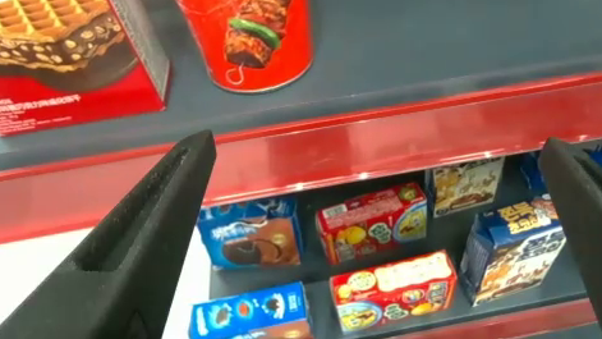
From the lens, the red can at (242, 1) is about twenty centimetres away.
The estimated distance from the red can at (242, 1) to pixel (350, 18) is ten centimetres.
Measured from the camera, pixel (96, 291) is eight centimetres away.
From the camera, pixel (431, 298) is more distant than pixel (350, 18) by twenty centimetres.
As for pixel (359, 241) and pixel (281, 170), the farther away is pixel (359, 241).
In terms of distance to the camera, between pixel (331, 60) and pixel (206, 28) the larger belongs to pixel (331, 60).
